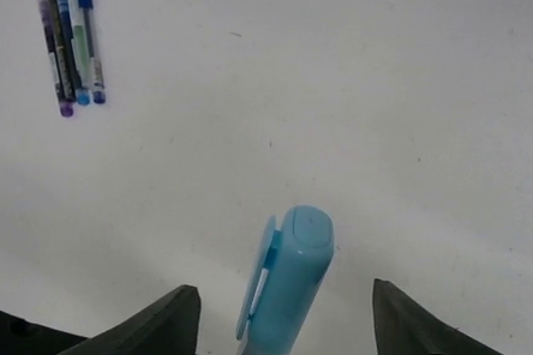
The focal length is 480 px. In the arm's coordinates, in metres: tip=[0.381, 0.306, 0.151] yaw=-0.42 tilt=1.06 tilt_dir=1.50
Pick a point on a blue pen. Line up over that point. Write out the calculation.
Blue pen: pixel (295, 253)
Where the gripper would land: (285, 293)
Gap right in the image ≈ 0.021 m
Gap up in the image ≈ 0.012 m
Image right, in the arm's axes = (cos(yaw), sin(yaw)) = (cos(-0.42), sin(-0.42)) = (0.913, -0.408)
Image up, in the arm's axes = (-sin(yaw), cos(yaw)) = (0.408, 0.913)
Move = gap right × image right + gap up × image up = 0.021 × (0.913, -0.408) + 0.012 × (0.408, 0.913) = (0.024, 0.002) m
New position = tip + move = (0.381, 0.306) + (0.024, 0.002) = (0.405, 0.308) m
Distance to move = √(0.024² + 0.002²) = 0.024 m
Lined up before moving (within 0.02 m)? 0.024 ≥ 0.02, so no
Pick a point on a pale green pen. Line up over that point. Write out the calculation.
Pale green pen: pixel (77, 16)
Where the gripper would land: (285, 293)
Gap right in the image ≈ -0.274 m
Gap up in the image ≈ 0.225 m
Image right, in the arm's axes = (cos(yaw), sin(yaw)) = (cos(-0.42), sin(-0.42)) = (0.913, -0.408)
Image up, in the arm's axes = (-sin(yaw), cos(yaw)) = (0.408, 0.913)
Move = gap right × image right + gap up × image up = -0.274 × (0.913, -0.408) + 0.225 × (0.408, 0.913) = (-0.158, 0.317) m
New position = tip + move = (0.381, 0.306) + (-0.158, 0.317) = (0.223, 0.623) m
Distance to move = √((-0.158)² + 0.317²) = 0.354 m
Lined up before moving (within 0.02 m)? 0.354 ≥ 0.02, so no
